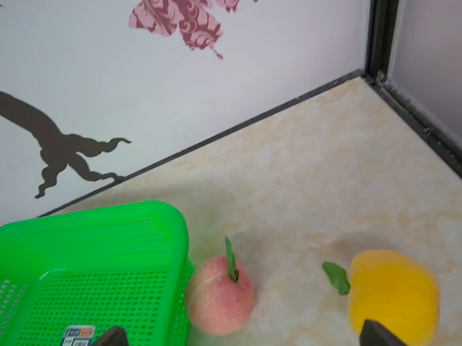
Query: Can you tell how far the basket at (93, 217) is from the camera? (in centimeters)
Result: 31.7 centimeters
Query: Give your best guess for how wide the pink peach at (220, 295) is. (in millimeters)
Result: 72 millimeters
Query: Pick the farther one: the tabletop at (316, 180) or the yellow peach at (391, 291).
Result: The tabletop
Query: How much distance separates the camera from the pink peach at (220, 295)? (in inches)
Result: 9.2 inches
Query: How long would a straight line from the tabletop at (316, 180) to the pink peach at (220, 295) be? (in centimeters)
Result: 20.8 centimeters
